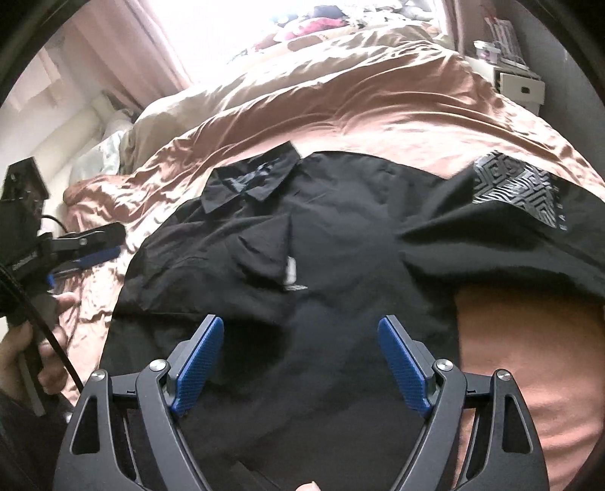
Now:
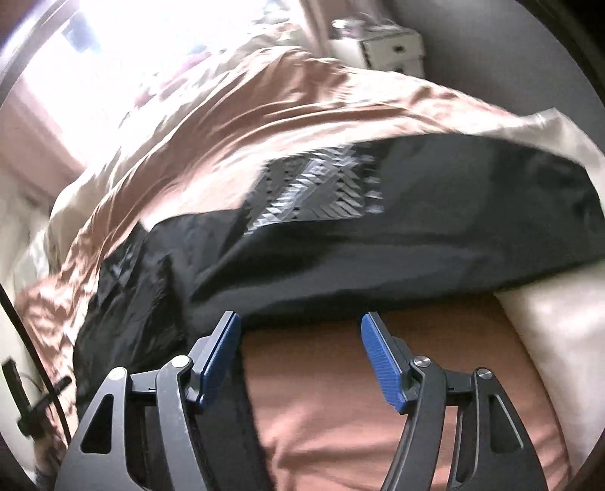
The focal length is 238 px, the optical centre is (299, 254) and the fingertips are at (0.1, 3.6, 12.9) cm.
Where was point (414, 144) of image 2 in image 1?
[580, 193]
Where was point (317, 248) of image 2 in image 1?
[531, 237]
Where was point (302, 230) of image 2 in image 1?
[525, 218]
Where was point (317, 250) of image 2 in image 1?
[531, 238]
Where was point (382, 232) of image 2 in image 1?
[566, 244]
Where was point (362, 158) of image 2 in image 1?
[553, 186]
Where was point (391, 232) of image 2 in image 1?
[571, 246]
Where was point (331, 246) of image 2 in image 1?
[539, 239]
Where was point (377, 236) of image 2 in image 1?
[563, 245]
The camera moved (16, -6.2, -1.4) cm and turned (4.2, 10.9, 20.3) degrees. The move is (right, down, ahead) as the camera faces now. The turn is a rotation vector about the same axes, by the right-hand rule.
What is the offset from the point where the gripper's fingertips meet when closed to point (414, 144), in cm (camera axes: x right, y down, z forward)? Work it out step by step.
Match in image 1: (580, 193)
Lens distortion: too large to triangulate
Estimated depth ~ 16.9 cm
Right of the camera ~ 9.8 cm
Down from the camera ~ -9.3 cm
From the fingertips = (right, down, depth) - fingertips = (9.8, -9.3, 16.9) - (0.1, 3.6, 12.9) = (9.7, -12.9, 4.0) cm
Between the fingers? no
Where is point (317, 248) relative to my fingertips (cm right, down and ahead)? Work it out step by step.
Match in image 1: (531, 237)
Lens distortion: too large to triangulate
Estimated depth ~ 17.7 cm
Right of the camera = (x - centre x) * depth / focal length = (317 - 299) * 17.7 / 238 = 1.3 cm
Down from the camera = (y - centre y) * depth / focal length = (248 - 254) * 17.7 / 238 = -0.4 cm
From the fingertips = (right, down, depth) - fingertips = (1.3, -0.4, 17.7) - (0.1, 3.6, 12.9) = (1.2, -4.0, 4.8) cm
Between the fingers? no
